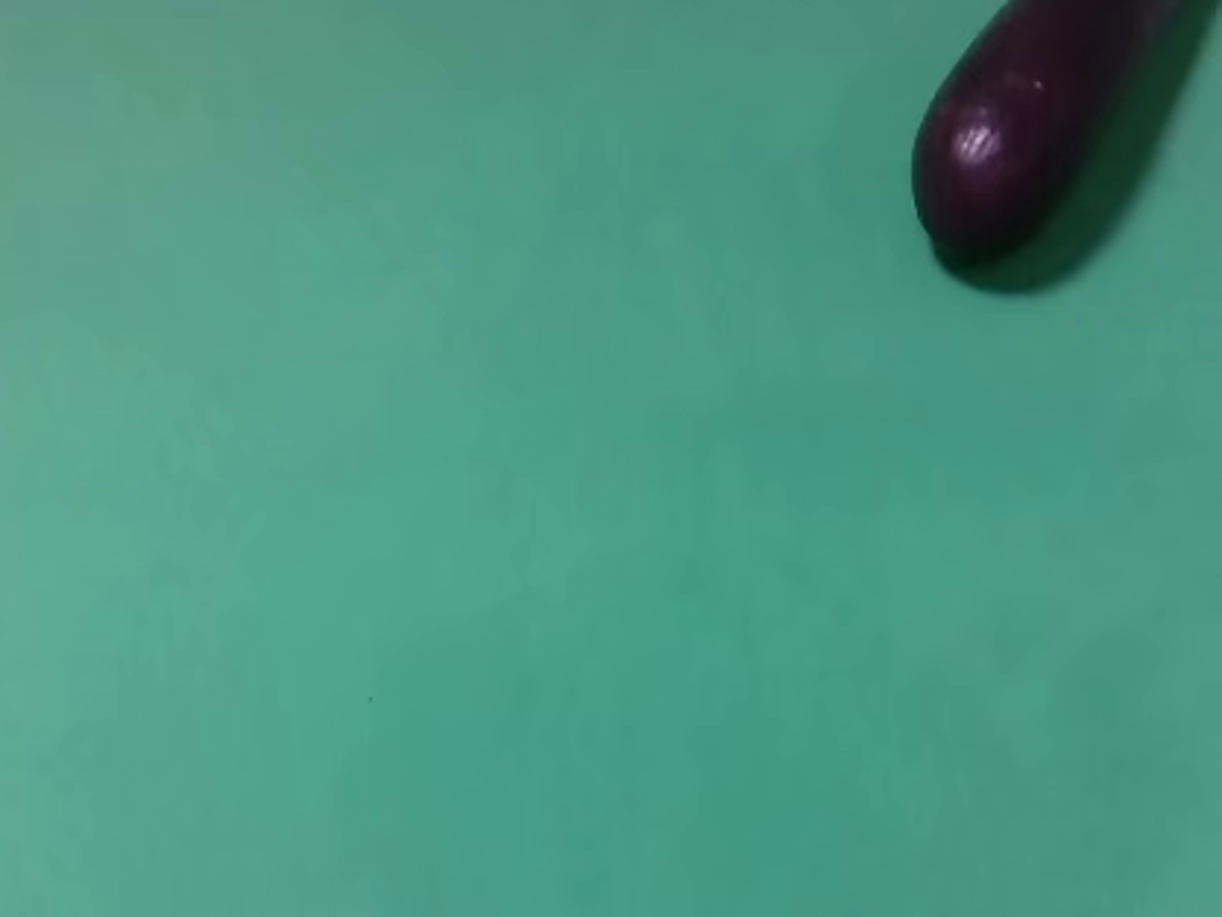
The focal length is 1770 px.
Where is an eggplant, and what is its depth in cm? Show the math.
Location: (1035, 109)
Edge pixels: (968, 50), (1100, 127)
Size in pixels = sqrt((1100 - 968)**2 + (127 - 50)**2) = 153 px
True size ~ 3.5 cm
Depth = focal length * true size / size in pixels = 1770 * 3.5 / 153 = 40.5 cm
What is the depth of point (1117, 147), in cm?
44.5
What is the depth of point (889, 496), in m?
0.401
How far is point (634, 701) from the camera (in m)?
0.381
